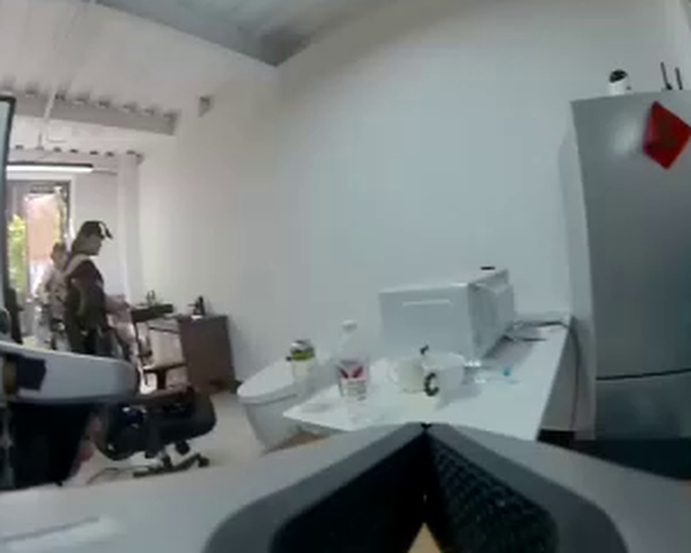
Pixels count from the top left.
Prompt: From where the camera stands, is the point at (261, 254) or the point at (217, 282) closer? Use a full sentence.
Response: Out of the point at (261, 254) and the point at (217, 282), closest to the camera is the point at (261, 254).

Prompt: Is the distance from the camera to the point at (279, 171) smaller than the distance from the camera to the point at (362, 8)?
Response: no

Prompt: From the camera, how far is the point at (401, 77)? Use a full sentence.
Response: The z-distance from the camera to the point at (401, 77) is 6.0 feet.

Prompt: How far is the point at (243, 116) from the point at (362, 8)? Use a full sentence.
Response: From the point at (243, 116) to the point at (362, 8) it is 4.4 feet.

Prompt: quick check: the point at (243, 116) or the point at (337, 120) closer to cam? Use a full sentence.
Response: The point at (243, 116) and the point at (337, 120) differ in depth, and the closer of them is the point at (337, 120).

